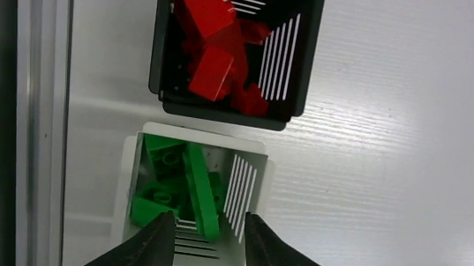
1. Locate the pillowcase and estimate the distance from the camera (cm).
No pillowcase in view, so I can't say.
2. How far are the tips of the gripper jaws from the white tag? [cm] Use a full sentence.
There isn't a white tag in this view.
